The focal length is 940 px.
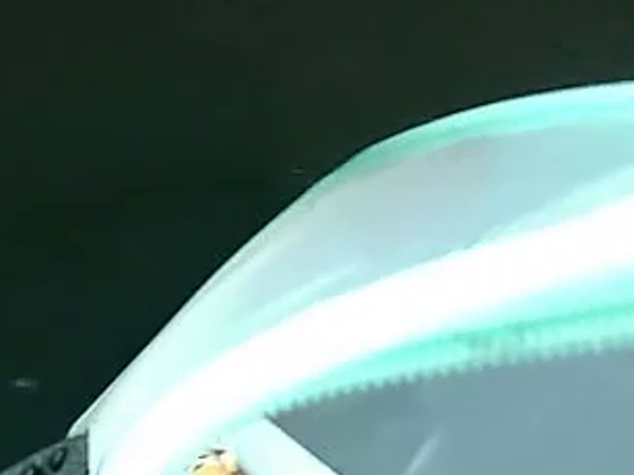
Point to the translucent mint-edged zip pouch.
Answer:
(513,455)

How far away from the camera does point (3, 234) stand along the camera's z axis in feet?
0.902

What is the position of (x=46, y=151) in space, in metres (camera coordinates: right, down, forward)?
(-0.082, -0.027, 0.282)

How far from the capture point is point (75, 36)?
290 millimetres

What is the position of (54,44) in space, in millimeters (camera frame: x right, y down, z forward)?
(-81, -60, 290)

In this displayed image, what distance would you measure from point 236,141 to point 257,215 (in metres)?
0.024

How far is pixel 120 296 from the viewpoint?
0.276m

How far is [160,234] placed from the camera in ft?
0.922

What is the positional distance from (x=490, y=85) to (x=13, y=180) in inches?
5.82

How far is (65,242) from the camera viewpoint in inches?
10.91

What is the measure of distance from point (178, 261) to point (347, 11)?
9.2 centimetres

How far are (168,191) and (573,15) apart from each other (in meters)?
0.135

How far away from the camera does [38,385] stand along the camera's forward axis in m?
0.267

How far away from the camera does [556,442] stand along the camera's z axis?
0.273 meters

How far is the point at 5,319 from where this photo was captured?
0.884 ft
